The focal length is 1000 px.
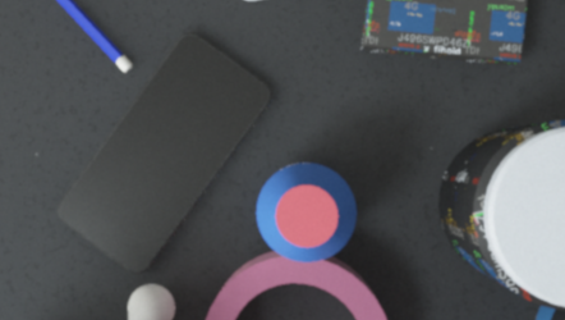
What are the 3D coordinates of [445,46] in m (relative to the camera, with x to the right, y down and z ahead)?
(0.093, -0.065, 0.580)

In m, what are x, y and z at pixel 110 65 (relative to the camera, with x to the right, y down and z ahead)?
(-0.107, -0.058, 0.612)

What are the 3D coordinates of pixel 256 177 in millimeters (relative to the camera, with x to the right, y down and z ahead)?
(-16, 10, 610)

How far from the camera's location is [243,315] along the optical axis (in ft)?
2.001

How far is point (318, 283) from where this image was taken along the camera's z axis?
22.10 inches

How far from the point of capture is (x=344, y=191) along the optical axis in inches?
20.45

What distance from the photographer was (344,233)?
518 mm

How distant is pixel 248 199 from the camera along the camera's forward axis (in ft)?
2.002

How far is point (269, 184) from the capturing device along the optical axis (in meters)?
0.523

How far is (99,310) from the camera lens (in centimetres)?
61.2

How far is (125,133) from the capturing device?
60.3 cm

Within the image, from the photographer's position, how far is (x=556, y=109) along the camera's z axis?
607 mm
